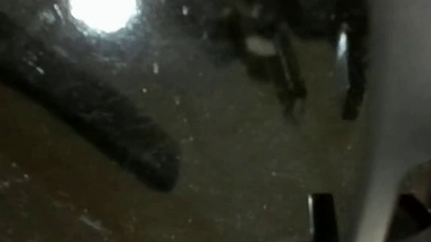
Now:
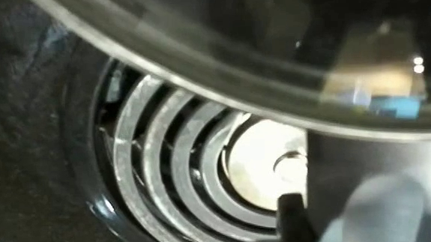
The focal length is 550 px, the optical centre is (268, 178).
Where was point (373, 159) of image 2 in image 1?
out of view
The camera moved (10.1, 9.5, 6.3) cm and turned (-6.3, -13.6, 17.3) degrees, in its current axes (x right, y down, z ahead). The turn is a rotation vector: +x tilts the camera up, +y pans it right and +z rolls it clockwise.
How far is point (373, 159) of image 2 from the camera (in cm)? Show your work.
In image 1: out of view, so can't triangulate
Depth ≈ 14.8 cm
